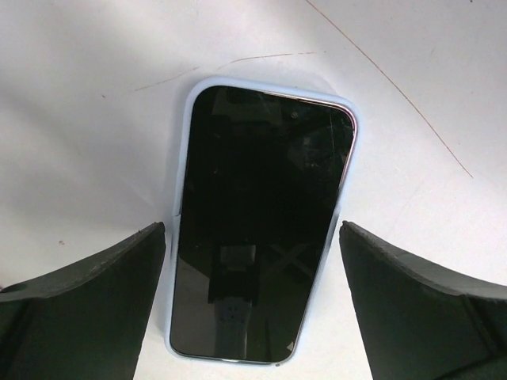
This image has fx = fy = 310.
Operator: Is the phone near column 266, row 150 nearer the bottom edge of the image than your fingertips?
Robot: no
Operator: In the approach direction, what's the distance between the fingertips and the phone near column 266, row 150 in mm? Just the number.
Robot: 13
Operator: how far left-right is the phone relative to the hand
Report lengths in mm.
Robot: right by 6
